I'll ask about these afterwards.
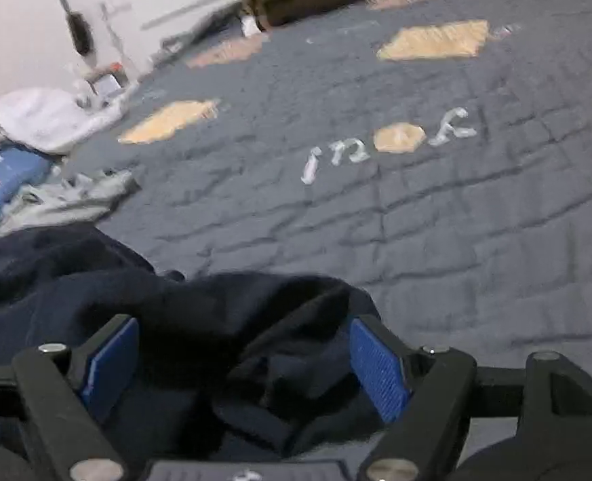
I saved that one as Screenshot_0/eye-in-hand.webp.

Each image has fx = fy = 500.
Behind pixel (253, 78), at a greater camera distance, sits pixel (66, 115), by 16 centimetres.
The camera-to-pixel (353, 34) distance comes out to 103 centimetres.
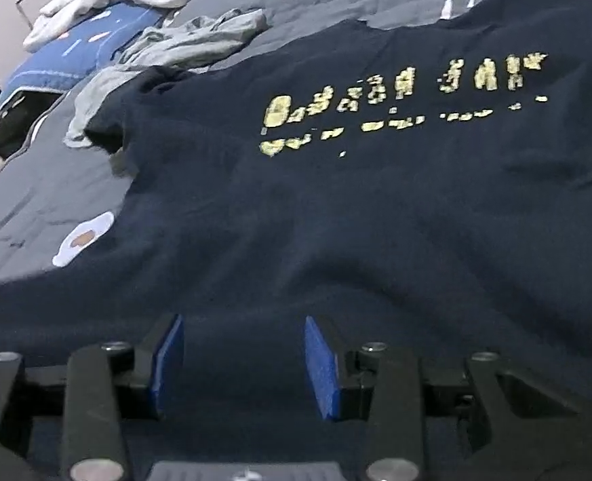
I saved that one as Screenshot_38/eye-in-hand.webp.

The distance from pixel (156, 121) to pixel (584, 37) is 39 centimetres.
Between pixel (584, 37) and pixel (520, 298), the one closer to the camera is pixel (520, 298).
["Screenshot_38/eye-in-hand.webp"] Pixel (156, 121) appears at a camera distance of 44 centimetres.
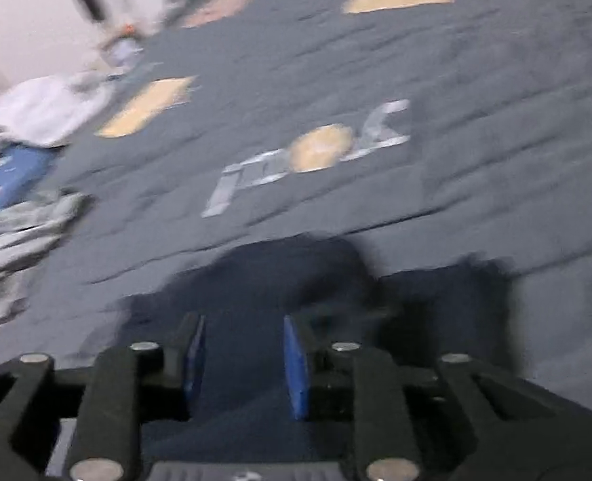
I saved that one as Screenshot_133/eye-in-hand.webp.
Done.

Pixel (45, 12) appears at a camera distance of 191 centimetres.
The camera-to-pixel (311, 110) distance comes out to 53 centimetres.
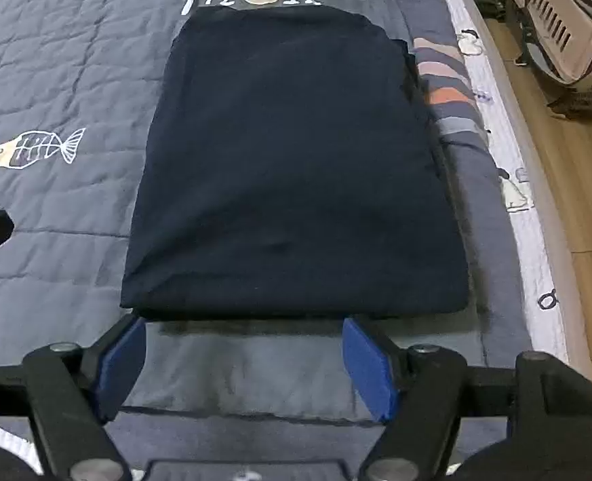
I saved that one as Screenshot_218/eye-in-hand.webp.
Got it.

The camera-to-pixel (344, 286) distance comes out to 37 centimetres.
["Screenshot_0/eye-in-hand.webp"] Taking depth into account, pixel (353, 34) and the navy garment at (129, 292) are 94 centimetres apart.
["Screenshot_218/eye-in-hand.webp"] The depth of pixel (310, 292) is 37 centimetres.
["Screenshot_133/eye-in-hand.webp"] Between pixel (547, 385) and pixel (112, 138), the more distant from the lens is pixel (112, 138).
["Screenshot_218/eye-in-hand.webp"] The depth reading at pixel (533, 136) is 109 centimetres.
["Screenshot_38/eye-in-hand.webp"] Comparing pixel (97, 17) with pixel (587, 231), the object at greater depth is pixel (97, 17).
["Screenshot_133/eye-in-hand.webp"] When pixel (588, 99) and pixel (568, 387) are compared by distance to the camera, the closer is pixel (568, 387).
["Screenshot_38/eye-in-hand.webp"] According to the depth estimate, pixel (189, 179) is 41 centimetres from the camera.
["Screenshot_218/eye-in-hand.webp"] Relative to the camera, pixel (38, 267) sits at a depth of 43 centimetres.
